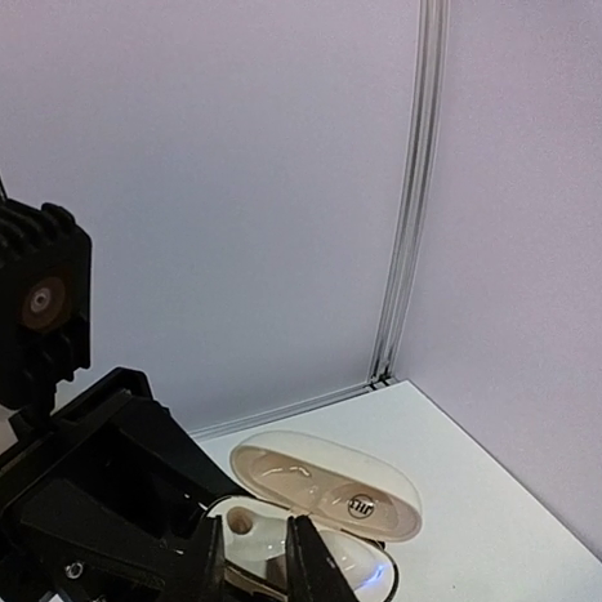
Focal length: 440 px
is the charging case near (360, 503) close enough for the fingertips if they can only reach 0.06 m?
A. Yes
B. No
Answer: A
Would a 0.03 m advance along the gripper axis leave the fingertips short of the level of the domed lid near (306, 473)?
A. Yes
B. No
Answer: B
what side of the gripper is the domed lid near (306, 473) on, horizontally speaking, in this image?
A. left
B. right
Answer: B
